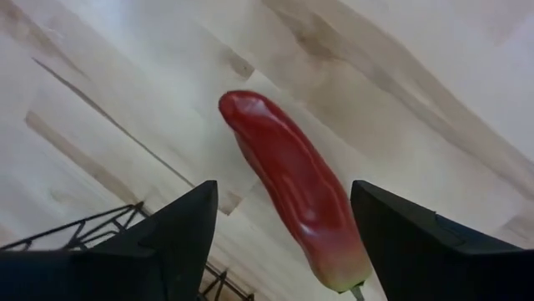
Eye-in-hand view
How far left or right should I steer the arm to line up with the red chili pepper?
0.3 centimeters to the right
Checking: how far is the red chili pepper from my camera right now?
13.7 centimeters
